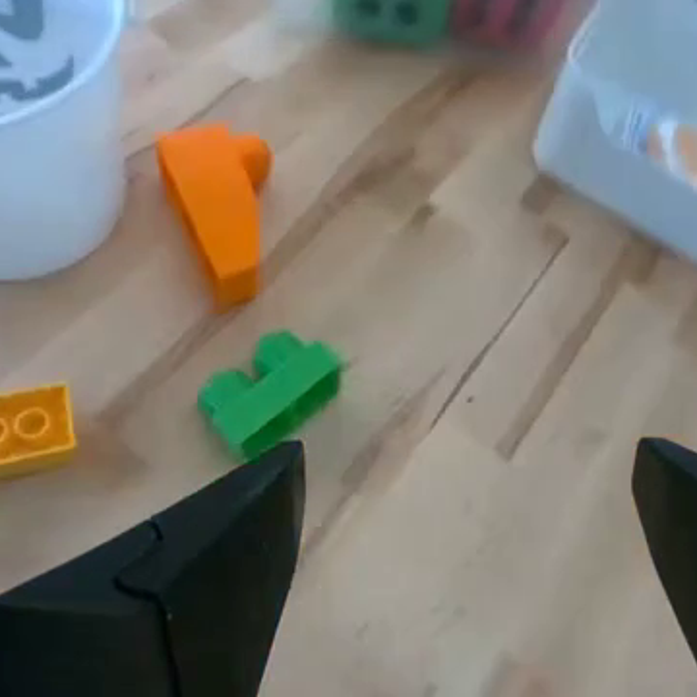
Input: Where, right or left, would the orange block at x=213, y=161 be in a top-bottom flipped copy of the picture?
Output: left
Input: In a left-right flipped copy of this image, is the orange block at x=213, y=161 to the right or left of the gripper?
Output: right
